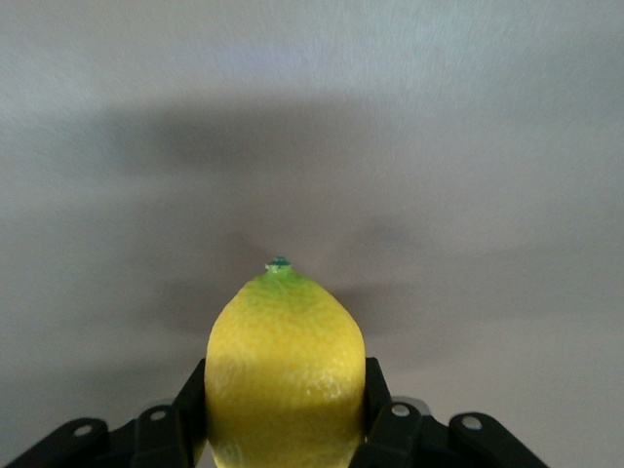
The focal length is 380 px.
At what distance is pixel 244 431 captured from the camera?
115mm

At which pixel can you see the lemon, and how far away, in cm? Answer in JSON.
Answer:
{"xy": [284, 366], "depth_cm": 11.9}

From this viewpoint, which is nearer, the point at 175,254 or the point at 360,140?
the point at 360,140

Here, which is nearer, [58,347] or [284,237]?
[284,237]

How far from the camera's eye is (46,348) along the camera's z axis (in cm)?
21.3

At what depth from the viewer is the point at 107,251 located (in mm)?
191

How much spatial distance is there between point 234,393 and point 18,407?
0.656 feet

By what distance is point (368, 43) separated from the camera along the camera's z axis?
0.154 meters

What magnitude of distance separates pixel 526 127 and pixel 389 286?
96 millimetres

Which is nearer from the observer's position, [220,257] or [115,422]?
[220,257]

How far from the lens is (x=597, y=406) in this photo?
21.9 cm

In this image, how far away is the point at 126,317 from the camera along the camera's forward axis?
20.4 cm

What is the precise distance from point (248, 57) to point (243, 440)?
144 millimetres

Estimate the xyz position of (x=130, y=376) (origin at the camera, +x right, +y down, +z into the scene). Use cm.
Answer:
(-10.8, 8.3, 21.9)

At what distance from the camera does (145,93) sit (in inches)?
6.42

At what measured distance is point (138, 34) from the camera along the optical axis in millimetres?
155

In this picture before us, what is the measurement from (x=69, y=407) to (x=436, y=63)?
10.90 inches

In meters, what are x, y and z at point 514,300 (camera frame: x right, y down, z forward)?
(0.104, 0.034, 0.195)
